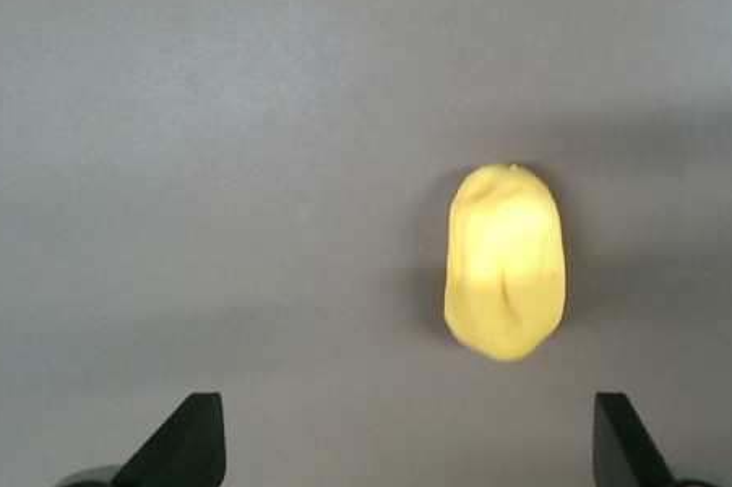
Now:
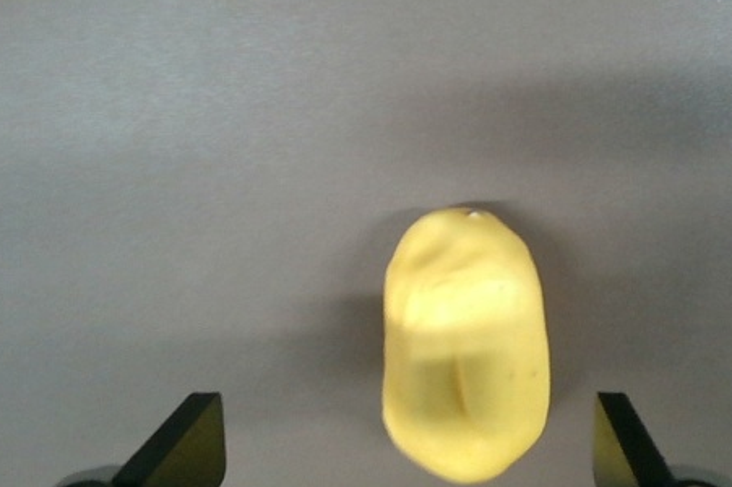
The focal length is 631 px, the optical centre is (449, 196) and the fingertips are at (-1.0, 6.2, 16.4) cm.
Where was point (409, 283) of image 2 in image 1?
[468, 212]
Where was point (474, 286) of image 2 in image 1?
[514, 213]
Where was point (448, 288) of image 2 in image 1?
[495, 214]
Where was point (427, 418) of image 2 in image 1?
[478, 308]
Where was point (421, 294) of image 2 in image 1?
[476, 220]
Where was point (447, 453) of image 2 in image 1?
[492, 333]
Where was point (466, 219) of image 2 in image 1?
[508, 170]
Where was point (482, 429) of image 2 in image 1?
[518, 313]
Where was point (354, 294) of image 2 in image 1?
[422, 233]
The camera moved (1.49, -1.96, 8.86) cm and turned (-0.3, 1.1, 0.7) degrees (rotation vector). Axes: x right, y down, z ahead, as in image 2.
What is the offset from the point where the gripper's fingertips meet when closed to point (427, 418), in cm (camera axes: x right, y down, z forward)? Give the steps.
In image 1: (478, 308)
Lens distortion: small
With the camera's turn undone = (478, 308) rotated by (0.3, -1.1, -0.7) degrees = (467, 304)
Shift in y = 304 - 418 = -114 px
Pixels from centre = 304 - 196 = 108 px
Depth = (focal length * move down - pixels from centre * move ahead) / shift = (631 * (-1.96) - 108 * 8.86) / (-114) = (-1236.76 - 956.88) / (-114) = -2193.64 / (-114) = 19.2 cm
Right of the camera = (x - centre x) * depth / focal length = (427 - 449) * 19.2 / 631 = -0.7 cm
Down from the camera = (y - centre y) * depth / focal length = (418 - 196) * 19.2 / 631 = 6.8 cm
From the fingertips = (right, down, depth) - fingertips = (-0.7, 6.8, 19.2) - (-1.0, 6.2, 16.4) = (0.3, 0.6, 2.8) cm
If I closed now, would that point be between the fingertips? no
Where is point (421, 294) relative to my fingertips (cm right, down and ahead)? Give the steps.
In image 1: (476, 220)
Lens distortion: small
With the camera's turn undone = (476, 220) rotated by (0.3, -1.1, -0.7) degrees = (464, 216)
Shift in y = 216 - 294 = -78 px
Pixels from centre = 216 - 196 = 20 px
Depth = (focal length * move down - pixels from centre * move ahead) / shift = (631 * (-1.96) - 20 * 8.86) / (-78) = (-1236.76 - 177.2) / (-78) = -1413.96 / (-78) = 18.1 cm
Right of the camera = (x - centre x) * depth / focal length = (421 - 449) * 18.1 / 631 = -0.8 cm
Down from the camera = (y - centre y) * depth / focal length = (294 - 196) * 18.1 / 631 = 2.8 cm
From the fingertips = (right, down, depth) - fingertips = (-0.8, 2.8, 18.1) - (-1.0, 6.2, 16.4) = (0.2, -3.4, 1.7) cm
If I closed now, would that point be between the fingertips? no
